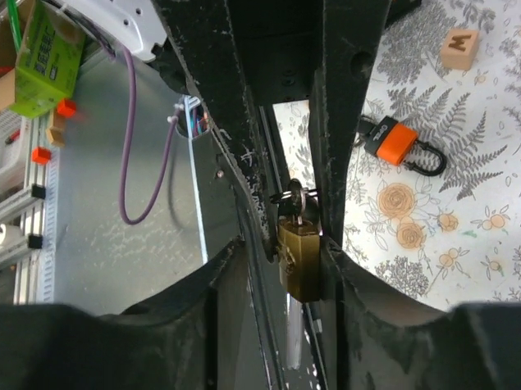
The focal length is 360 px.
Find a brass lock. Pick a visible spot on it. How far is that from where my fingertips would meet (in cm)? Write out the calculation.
Where the fingertips would meet: at (281, 241), depth ≈ 14.9 cm
Brass lock: at (298, 233), depth ≈ 12.9 cm
Forward = object depth - fingertip depth = 12.9 - 14.9 = -2.0 cm
Right of the fingertips ≈ 0.6 cm
Down from the fingertips ≈ -0.5 cm
Total distance = √(forward² + right² + down²) = √((-2.0)² + 0.6² + (-0.5)²) = 2.1 cm
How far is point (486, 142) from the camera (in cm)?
36.1
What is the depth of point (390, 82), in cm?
42.9
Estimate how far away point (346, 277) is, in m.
0.095
